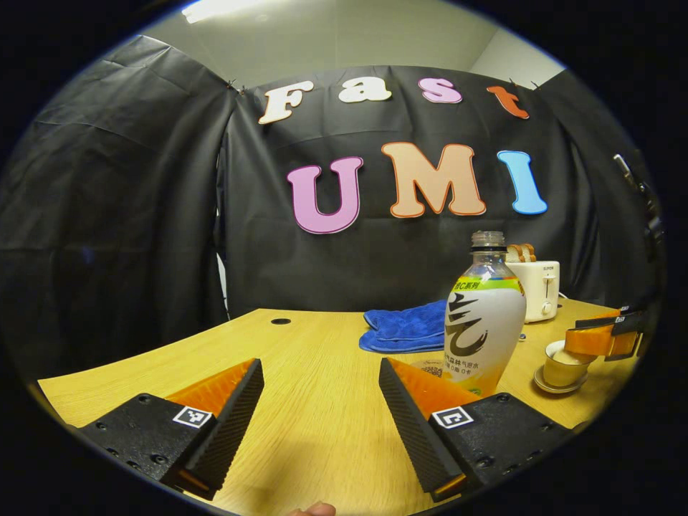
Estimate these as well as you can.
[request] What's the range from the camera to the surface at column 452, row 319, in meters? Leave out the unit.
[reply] 0.152
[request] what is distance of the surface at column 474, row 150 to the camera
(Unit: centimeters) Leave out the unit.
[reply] 69.6
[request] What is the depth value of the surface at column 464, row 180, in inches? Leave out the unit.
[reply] 28.0
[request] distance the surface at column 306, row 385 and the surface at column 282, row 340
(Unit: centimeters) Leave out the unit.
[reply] 20.9
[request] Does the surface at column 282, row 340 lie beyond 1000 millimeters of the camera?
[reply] No.
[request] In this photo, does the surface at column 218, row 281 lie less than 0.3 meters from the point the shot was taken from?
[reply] No.
